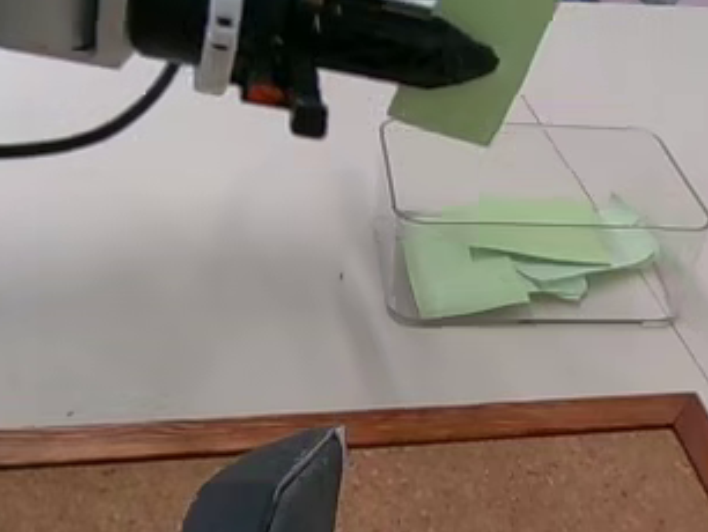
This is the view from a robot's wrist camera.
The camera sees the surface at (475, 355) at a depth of 0.422 m.
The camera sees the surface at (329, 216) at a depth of 0.510 m.
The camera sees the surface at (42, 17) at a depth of 0.318 m.
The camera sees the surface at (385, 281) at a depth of 0.465 m.
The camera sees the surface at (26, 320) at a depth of 0.426 m.
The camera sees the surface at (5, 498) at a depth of 0.332 m.
